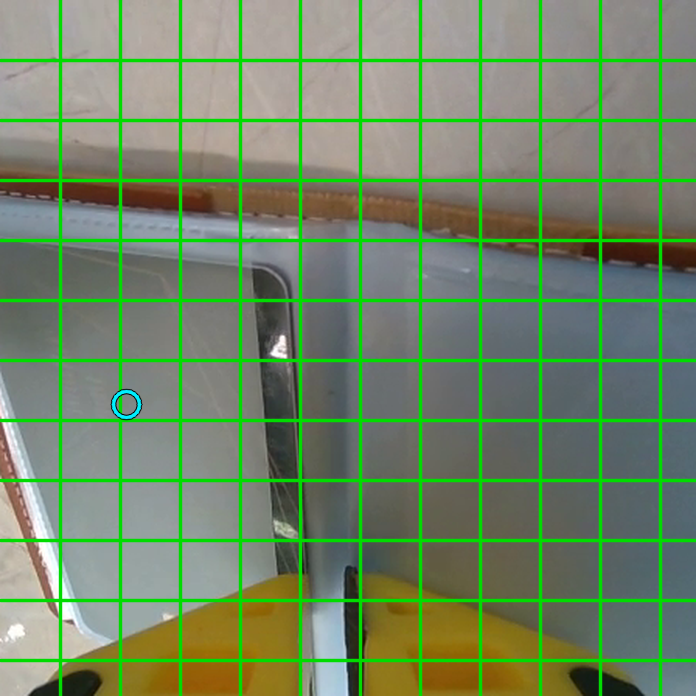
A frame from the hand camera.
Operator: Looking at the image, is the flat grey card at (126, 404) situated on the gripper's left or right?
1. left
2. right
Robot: 1
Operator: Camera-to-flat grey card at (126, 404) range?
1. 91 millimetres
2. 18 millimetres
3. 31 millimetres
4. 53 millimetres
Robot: 1
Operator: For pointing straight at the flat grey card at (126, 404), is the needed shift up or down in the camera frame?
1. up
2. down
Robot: 1
